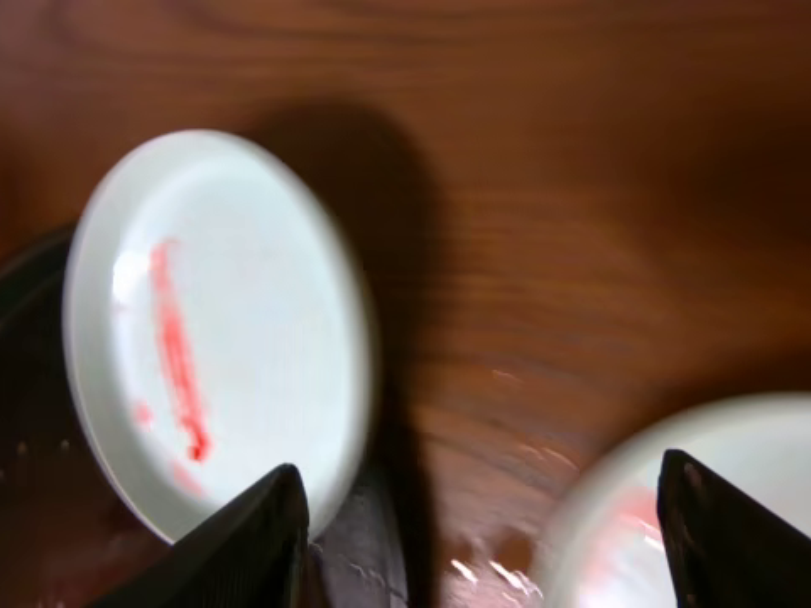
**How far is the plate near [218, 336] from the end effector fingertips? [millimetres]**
about 196 mm

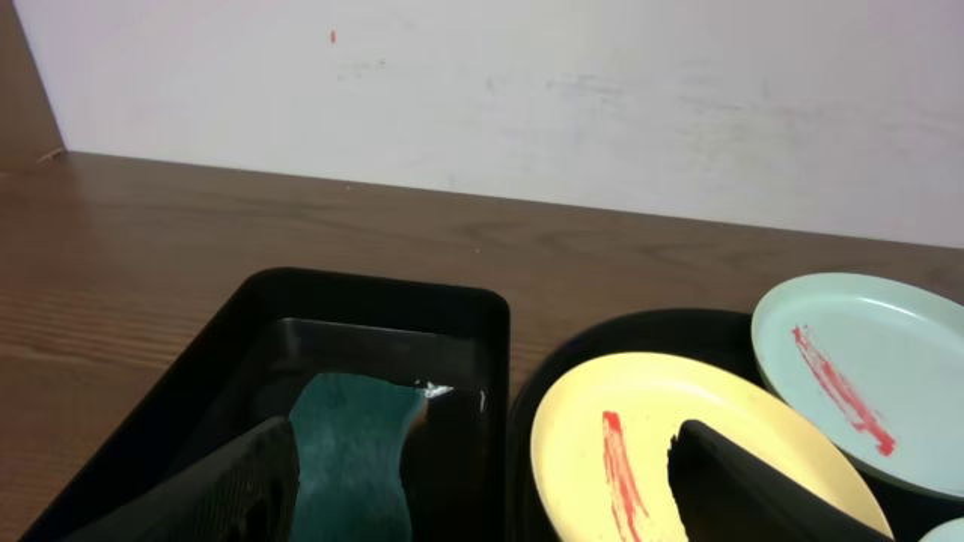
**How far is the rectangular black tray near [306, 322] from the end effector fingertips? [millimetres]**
about 299 mm

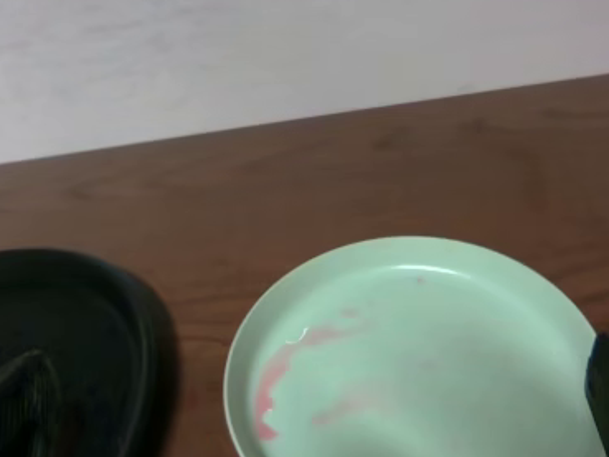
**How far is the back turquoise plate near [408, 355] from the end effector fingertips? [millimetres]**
about 206 mm

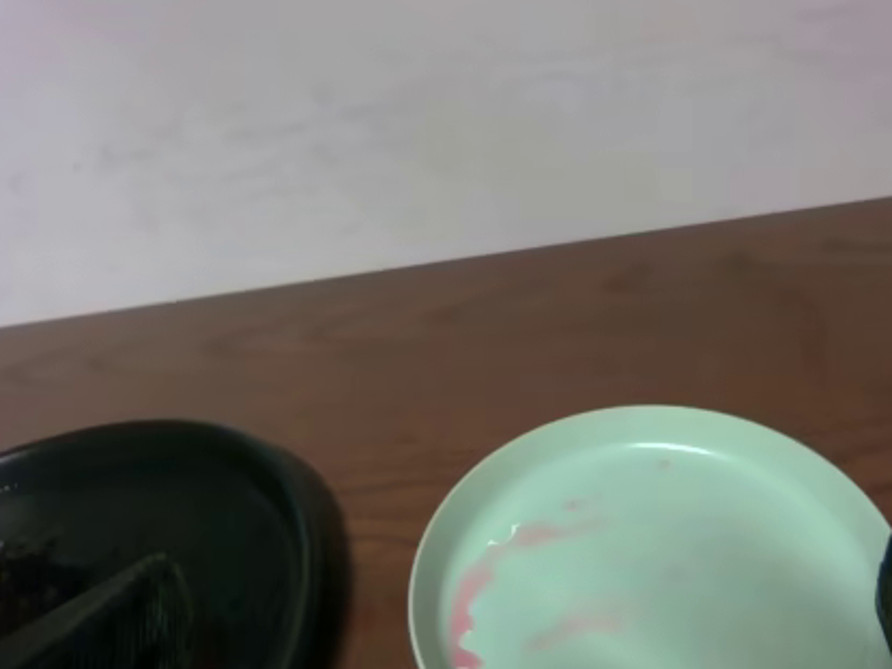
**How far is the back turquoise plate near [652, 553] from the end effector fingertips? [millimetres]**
about 209 mm

